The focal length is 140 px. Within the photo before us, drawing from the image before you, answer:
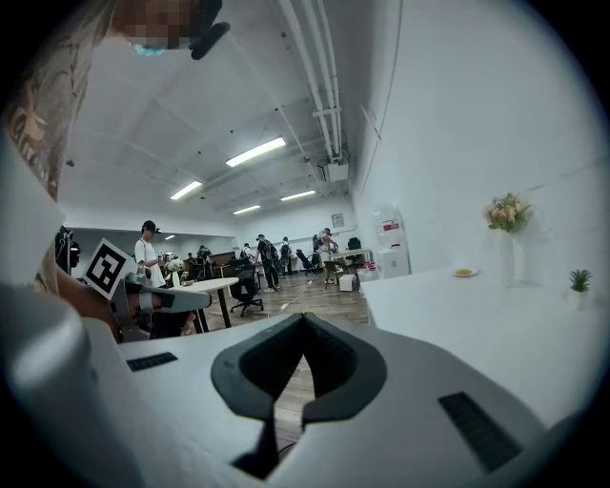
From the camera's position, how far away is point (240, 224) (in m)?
5.500

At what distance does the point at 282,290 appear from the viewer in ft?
11.995

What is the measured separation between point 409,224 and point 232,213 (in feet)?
19.611

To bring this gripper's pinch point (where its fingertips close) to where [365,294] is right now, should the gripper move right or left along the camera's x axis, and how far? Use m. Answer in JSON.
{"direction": "right", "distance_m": 0.293}

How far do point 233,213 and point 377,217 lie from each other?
5790mm

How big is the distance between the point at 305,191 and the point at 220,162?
267.7 centimetres

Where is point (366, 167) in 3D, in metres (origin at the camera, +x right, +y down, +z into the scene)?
(1.116, -1.310, 2.265)

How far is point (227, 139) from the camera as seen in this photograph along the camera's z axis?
259.1 centimetres

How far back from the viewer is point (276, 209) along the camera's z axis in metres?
5.406

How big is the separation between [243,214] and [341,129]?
4.540 m

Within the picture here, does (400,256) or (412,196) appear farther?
(400,256)

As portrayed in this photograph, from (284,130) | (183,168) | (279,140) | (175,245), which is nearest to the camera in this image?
(279,140)

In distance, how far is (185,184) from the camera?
12.063ft

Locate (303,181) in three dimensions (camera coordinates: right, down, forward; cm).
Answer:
(2.4, -205.1, 471.4)

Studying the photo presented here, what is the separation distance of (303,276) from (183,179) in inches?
197.06

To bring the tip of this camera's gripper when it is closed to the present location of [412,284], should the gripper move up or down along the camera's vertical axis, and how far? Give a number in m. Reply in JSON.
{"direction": "down", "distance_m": 0.152}

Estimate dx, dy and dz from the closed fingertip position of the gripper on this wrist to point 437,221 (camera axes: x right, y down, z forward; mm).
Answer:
(913, -189, 655)

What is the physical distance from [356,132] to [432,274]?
2653mm

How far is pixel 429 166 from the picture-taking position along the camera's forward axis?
711 mm

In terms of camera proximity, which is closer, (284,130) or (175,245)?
(284,130)

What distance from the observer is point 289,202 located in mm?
5337

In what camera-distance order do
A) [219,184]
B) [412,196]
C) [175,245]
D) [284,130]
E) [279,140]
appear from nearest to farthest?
[412,196]
[279,140]
[284,130]
[219,184]
[175,245]

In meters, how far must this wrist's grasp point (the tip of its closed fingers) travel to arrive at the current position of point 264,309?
2.802

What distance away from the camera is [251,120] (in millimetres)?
2258

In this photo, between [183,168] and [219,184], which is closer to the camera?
[183,168]

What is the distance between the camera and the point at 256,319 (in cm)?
210.7

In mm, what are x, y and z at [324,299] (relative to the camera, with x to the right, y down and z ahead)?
(407, 1089, 2600)
